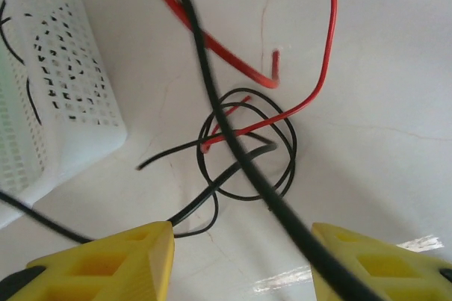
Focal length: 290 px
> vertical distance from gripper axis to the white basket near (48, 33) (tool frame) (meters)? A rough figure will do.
up: 0.03 m
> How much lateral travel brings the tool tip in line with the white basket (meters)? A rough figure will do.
left: 0.17 m
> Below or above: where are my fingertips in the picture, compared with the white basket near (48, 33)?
below
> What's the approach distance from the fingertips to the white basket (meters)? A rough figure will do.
0.19 m
